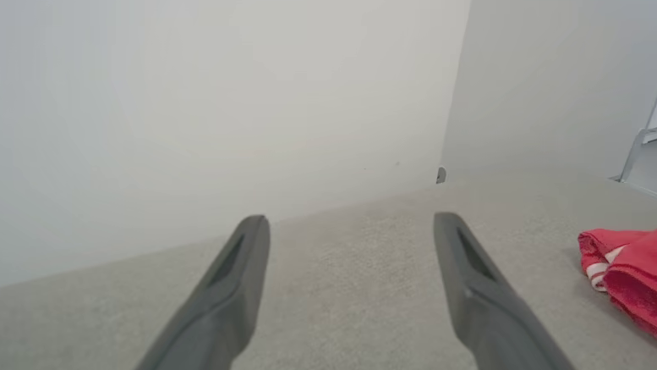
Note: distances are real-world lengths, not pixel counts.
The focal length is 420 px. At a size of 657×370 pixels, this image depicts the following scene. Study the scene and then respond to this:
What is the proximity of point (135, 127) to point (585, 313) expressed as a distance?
0.43 metres

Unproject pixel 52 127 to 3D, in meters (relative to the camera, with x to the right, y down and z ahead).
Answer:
(-0.259, -0.054, 0.399)

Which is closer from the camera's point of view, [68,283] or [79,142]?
[68,283]

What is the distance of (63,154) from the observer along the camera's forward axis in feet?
1.36

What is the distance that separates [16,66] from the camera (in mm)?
358

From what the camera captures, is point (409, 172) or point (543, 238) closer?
point (543, 238)

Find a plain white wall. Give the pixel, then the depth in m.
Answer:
[117, 33], 0.387 m

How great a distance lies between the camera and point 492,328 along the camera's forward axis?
7.2cm

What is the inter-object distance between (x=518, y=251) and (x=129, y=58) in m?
0.39

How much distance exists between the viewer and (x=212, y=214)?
52.7 cm

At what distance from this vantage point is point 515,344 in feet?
0.22

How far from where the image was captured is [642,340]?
240mm

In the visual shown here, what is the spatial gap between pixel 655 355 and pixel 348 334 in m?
0.18

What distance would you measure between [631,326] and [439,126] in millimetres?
473

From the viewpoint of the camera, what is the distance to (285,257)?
30.7 cm

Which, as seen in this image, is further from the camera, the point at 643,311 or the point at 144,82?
the point at 144,82

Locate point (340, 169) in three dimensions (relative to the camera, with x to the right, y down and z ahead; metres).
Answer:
(0.019, -0.023, 0.606)

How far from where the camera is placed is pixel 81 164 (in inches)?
16.83
